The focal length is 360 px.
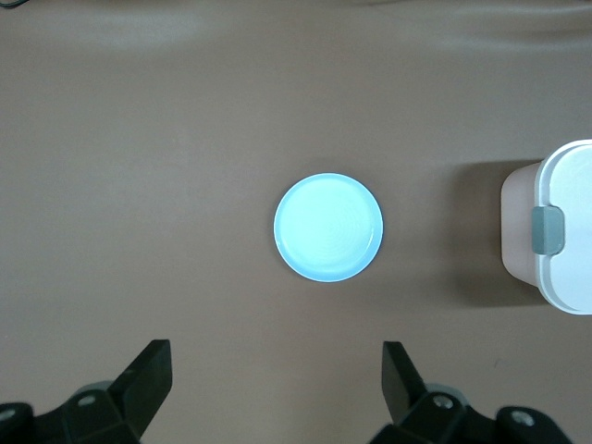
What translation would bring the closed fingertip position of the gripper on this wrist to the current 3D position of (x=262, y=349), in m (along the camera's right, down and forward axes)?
(-0.055, 0.158, 0.475)

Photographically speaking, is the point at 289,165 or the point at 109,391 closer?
the point at 109,391

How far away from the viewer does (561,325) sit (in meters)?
0.641

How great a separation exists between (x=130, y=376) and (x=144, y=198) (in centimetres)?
55.6

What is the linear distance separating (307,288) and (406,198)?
0.235m

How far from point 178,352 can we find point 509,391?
60.4 centimetres

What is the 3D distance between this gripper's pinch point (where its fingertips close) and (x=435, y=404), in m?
0.080

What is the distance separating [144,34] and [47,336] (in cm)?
55.8

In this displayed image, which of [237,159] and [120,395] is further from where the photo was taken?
[237,159]

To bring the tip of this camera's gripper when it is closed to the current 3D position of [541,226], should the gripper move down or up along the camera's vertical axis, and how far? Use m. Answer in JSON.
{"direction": "up", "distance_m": 0.062}

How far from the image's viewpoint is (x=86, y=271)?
2.068ft

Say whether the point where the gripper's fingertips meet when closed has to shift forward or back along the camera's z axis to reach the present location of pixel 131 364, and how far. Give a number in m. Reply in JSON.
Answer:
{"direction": "back", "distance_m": 0.036}

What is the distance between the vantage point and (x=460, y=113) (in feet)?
2.040

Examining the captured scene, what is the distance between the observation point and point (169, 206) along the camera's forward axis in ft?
2.054

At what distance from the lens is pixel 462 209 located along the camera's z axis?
24.79 inches

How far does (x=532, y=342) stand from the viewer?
0.642 meters

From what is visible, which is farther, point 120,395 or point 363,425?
point 363,425

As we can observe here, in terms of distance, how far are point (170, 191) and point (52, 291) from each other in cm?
27.8

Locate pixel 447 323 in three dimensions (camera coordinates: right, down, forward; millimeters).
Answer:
(266, 174, 639)

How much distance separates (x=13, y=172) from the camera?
62.1 cm

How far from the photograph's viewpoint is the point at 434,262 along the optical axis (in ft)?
2.080

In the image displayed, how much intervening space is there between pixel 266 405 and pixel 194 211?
37.2 centimetres

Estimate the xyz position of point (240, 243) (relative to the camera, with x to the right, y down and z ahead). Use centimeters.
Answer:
(-10.3, 3.1, 63.0)

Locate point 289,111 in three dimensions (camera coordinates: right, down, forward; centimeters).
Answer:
(-1.6, -19.8, 62.0)

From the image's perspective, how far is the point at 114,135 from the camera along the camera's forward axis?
62.0cm
